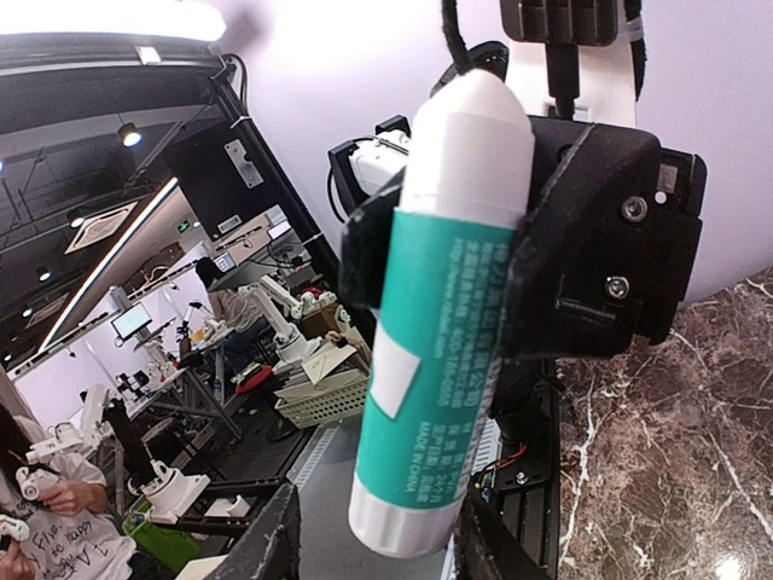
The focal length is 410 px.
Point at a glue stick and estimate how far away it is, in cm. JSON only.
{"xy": [460, 212], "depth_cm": 5.7}
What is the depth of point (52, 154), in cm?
290.1
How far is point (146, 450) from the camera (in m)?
0.786
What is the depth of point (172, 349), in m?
3.181
